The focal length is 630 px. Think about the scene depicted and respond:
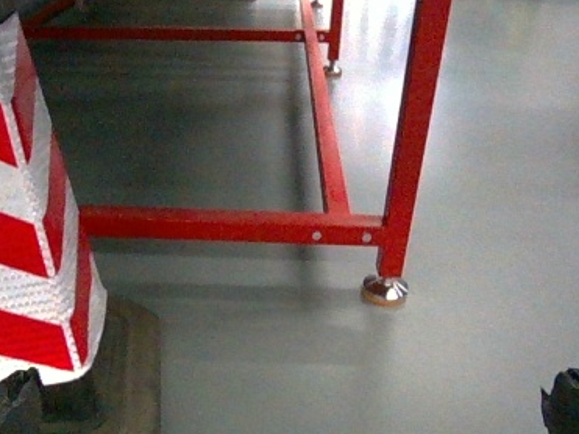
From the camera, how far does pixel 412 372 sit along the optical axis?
0.931 metres

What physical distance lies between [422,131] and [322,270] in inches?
13.56

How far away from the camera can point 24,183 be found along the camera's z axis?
632 millimetres

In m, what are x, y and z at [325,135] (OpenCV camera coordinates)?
(0.073, -0.173, 1.349)

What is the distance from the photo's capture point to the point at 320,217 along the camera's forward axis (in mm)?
1024

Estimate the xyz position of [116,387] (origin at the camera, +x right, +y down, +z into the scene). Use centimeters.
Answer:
(-23.5, 23.2, 82.0)

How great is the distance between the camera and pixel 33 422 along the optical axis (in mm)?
96

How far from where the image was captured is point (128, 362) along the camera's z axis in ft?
2.840

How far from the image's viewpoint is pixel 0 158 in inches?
24.22

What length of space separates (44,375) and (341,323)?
18.99 inches

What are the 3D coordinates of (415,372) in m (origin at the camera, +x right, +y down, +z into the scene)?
(0.185, 0.230, 0.931)

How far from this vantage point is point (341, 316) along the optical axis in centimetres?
103.9

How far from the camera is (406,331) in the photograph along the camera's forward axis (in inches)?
39.80

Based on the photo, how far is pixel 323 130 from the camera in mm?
1369
